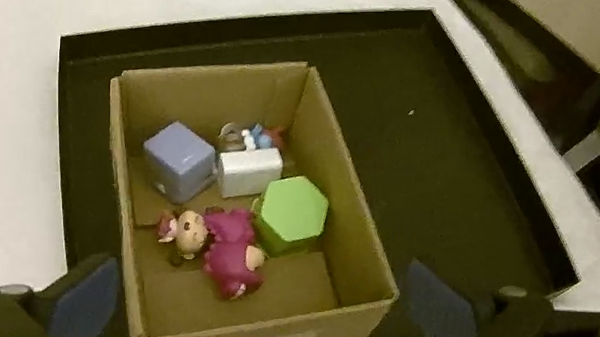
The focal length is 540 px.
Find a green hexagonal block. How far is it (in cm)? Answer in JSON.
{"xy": [294, 214], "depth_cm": 38.6}
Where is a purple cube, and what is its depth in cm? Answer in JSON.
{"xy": [179, 161], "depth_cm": 39.1}
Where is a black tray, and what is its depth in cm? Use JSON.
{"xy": [456, 157], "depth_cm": 48.0}
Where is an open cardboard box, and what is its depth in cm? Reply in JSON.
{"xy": [353, 186], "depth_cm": 35.6}
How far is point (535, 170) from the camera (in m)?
0.49
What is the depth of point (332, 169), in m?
0.39
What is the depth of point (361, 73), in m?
0.52
